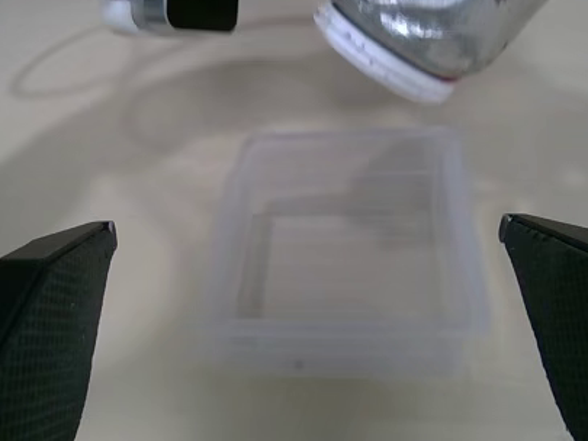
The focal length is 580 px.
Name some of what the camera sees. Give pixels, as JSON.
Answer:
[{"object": "box", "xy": [349, 258]}]

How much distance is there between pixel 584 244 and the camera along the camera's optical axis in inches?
3.23

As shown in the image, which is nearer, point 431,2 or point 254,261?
point 431,2

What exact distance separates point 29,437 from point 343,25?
11.8cm

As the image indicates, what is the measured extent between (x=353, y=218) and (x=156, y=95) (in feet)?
0.56

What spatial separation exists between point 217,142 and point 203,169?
0.02m

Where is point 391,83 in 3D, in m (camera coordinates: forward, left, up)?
(0.149, -0.025, 0.036)

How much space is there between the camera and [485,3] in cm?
12.8

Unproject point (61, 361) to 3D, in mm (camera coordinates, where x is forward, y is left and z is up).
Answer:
(76, 31, -19)

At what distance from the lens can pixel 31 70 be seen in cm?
40.3

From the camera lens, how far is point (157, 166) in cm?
32.0

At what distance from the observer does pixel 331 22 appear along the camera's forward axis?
14.6 cm

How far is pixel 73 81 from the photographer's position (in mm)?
387

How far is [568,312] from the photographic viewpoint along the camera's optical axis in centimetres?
8.5

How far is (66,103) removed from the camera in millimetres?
372

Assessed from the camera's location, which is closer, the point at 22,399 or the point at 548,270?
the point at 22,399

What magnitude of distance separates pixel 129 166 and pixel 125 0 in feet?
0.49

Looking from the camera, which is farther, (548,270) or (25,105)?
(25,105)
